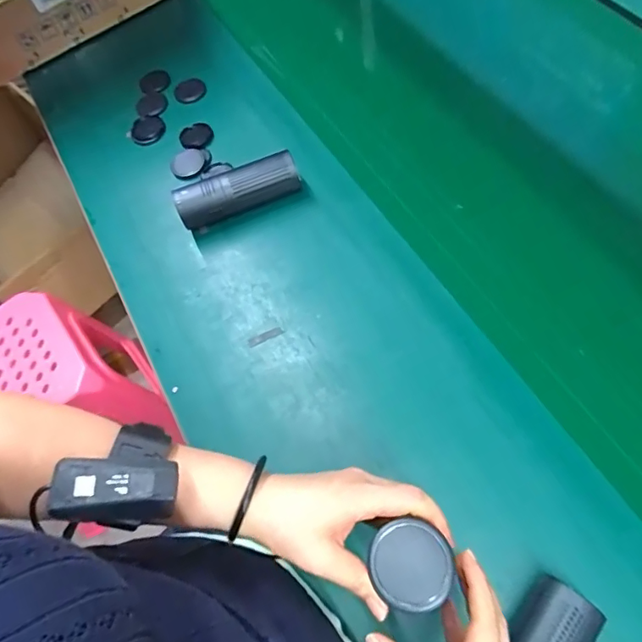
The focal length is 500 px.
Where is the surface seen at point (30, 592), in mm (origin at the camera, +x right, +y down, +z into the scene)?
(-92, 86, 160)

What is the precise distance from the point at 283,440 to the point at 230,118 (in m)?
0.498

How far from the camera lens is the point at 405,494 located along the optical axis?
1.083 feet

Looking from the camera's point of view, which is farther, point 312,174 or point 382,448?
point 312,174

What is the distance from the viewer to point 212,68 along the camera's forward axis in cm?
81.3

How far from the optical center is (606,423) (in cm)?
65.4

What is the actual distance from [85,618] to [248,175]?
0.568 metres

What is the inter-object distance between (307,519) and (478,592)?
0.383 ft

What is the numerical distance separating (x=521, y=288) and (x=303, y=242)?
301mm

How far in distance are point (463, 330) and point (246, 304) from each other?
26.6 centimetres

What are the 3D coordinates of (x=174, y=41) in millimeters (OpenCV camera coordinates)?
(-253, -485, 869)

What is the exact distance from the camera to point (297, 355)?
587mm

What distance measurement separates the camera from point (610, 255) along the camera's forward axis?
0.651 meters

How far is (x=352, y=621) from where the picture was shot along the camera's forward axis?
1.380 ft

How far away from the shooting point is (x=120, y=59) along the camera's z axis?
2.925ft

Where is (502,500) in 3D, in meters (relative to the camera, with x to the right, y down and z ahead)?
(0.178, 0.176, 0.493)

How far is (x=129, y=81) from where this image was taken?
0.854 meters

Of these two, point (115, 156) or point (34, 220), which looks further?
point (34, 220)

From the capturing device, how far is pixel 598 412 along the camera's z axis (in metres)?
0.661

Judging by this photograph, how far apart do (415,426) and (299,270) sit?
0.786 ft

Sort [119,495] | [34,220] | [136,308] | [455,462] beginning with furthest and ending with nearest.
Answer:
[34,220], [136,308], [455,462], [119,495]

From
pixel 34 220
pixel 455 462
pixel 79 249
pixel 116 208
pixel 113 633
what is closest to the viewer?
pixel 113 633

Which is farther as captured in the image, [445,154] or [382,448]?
[445,154]
